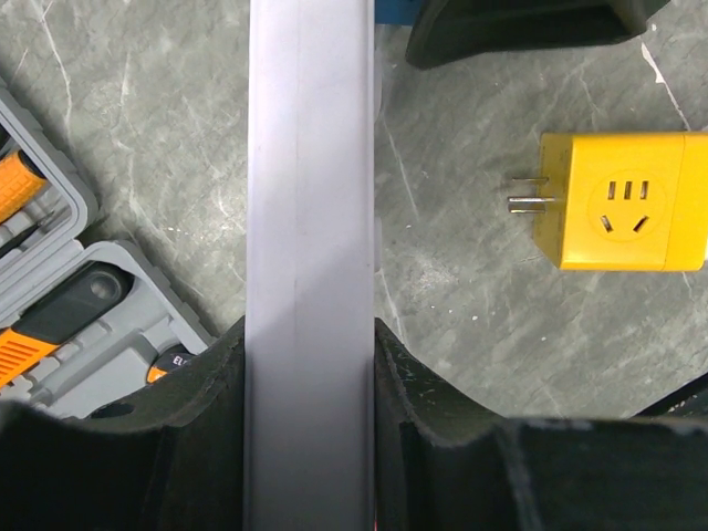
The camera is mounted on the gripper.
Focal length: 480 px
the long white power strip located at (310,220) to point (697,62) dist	25.1 centimeters
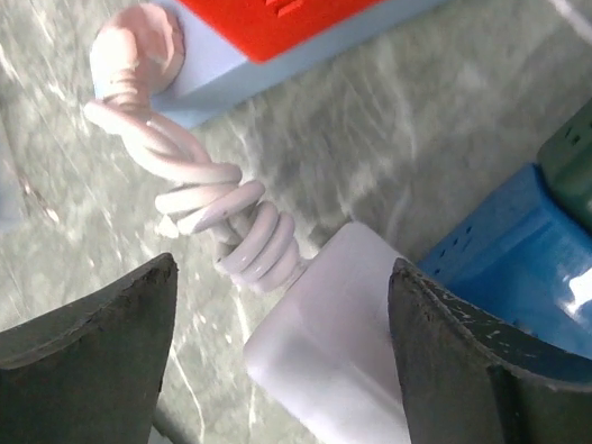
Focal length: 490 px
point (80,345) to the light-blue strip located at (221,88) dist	11.9 centimeters
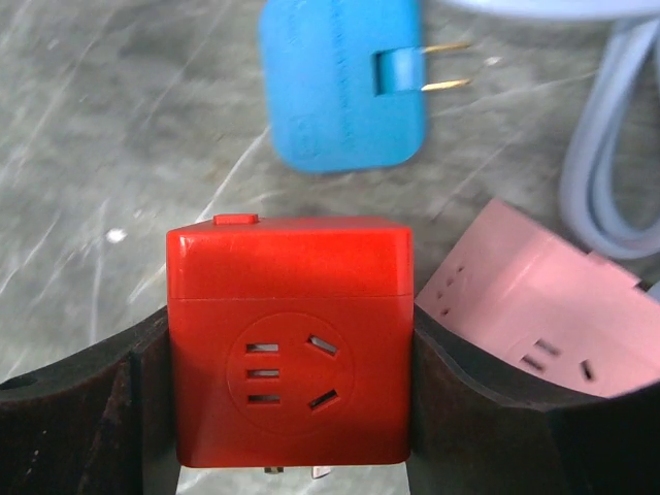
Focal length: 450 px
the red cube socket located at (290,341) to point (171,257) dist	3.4 centimeters
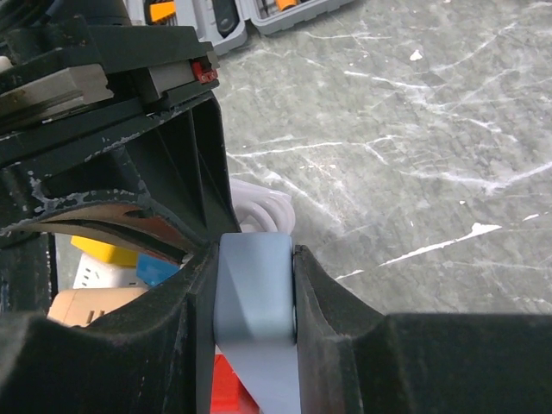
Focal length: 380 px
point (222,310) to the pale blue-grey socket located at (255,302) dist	1.1 centimeters
